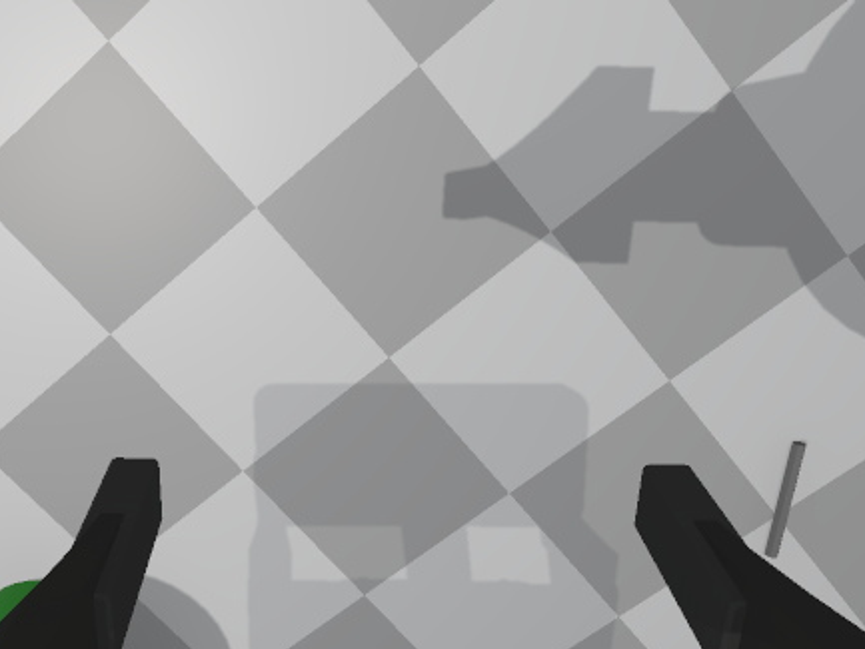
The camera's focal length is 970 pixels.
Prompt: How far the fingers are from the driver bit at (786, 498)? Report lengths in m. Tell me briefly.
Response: The distance separating the driver bit at (786, 498) from the fingertips is 0.197 metres.

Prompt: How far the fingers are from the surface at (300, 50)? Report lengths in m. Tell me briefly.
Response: The distance separating the surface at (300, 50) from the fingertips is 0.152 metres.

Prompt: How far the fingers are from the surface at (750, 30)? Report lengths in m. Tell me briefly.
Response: The distance separating the surface at (750, 30) from the fingertips is 0.178 metres.

